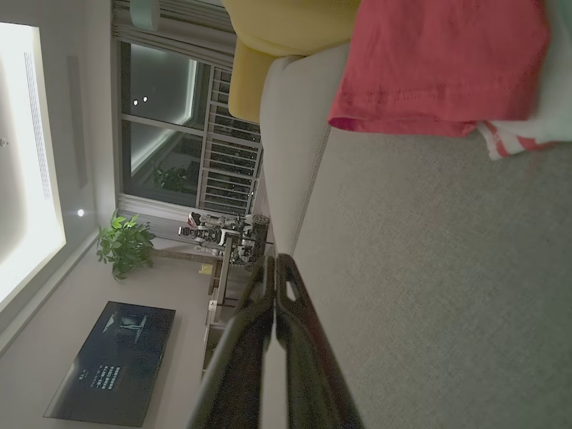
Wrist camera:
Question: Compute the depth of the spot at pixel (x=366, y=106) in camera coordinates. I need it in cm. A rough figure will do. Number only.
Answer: 19

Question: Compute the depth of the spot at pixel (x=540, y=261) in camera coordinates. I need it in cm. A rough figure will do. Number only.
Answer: 13

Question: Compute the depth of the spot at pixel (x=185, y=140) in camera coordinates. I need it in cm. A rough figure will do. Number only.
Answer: 407

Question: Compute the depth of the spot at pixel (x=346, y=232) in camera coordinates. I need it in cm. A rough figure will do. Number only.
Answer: 30

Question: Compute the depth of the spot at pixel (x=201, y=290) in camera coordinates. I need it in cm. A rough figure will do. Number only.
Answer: 354

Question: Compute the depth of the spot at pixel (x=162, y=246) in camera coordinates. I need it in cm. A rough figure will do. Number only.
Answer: 395

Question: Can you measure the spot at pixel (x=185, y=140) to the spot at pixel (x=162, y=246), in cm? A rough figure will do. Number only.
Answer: 150

